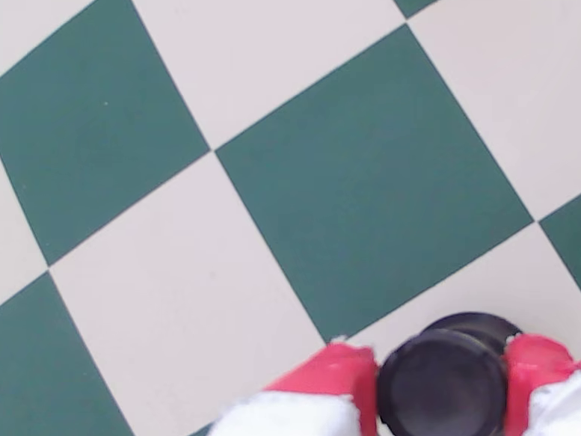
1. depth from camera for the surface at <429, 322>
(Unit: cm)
Approximately 14.0 centimetres.
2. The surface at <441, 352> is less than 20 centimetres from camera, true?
Yes.
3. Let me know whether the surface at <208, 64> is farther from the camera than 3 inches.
Yes.
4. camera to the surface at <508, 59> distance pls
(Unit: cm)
Approximately 14.0 centimetres.
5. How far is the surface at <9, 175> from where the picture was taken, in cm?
Approximately 16.4 centimetres.
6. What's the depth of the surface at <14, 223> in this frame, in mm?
Approximately 163 millimetres.
